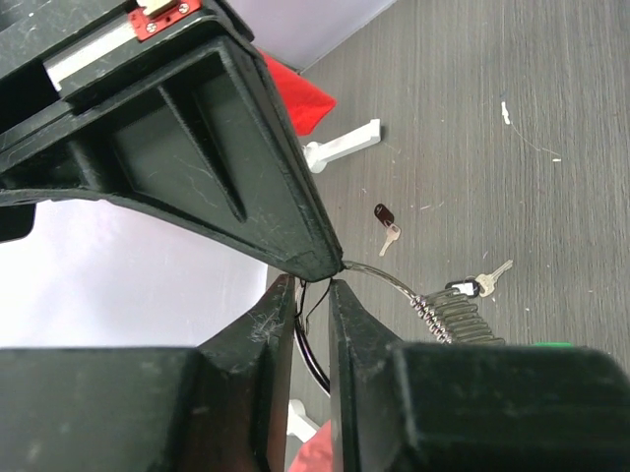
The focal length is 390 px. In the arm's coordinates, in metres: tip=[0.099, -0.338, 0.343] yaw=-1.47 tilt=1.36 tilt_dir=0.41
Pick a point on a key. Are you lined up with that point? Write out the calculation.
Key: pixel (486, 280)
Going straight down, the gripper lands at: (621, 329)
Offset right in the image ≈ -0.116 m
Offset up in the image ≈ 0.063 m
Image right, in the arm's axes = (cos(yaw), sin(yaw)) = (cos(-1.47), sin(-1.47)) = (0.101, -0.995)
Image up, in the arm's axes = (-sin(yaw), cos(yaw)) = (0.995, 0.101)
Move = offset right * image right + offset up * image up = -0.116 * (0.101, -0.995) + 0.063 * (0.995, 0.101) = (0.051, 0.122) m
Goal = tip + move = (0.099, -0.338) + (0.051, 0.122) = (0.150, -0.216) m
Distance to move = sqrt(0.051^2 + 0.122^2) = 0.132 m
Lined up (within 0.02 m)? 0.132 >= 0.02, so no
